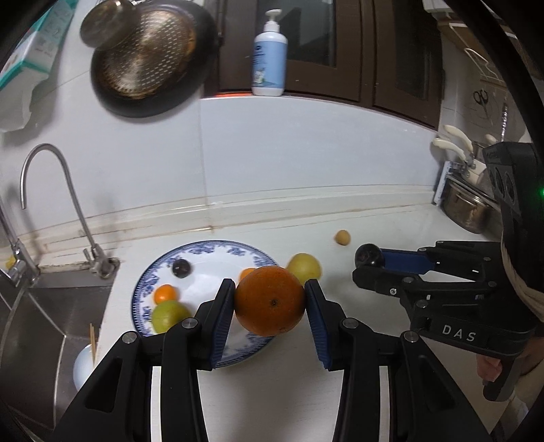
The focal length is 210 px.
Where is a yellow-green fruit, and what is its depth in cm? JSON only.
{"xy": [303, 266], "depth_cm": 26.6}
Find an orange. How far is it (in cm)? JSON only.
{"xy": [269, 298], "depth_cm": 10.3}
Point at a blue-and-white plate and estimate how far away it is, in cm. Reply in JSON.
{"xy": [214, 261], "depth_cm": 31.9}
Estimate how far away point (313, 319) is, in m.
0.095
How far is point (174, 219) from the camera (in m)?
0.374
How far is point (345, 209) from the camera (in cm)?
47.1
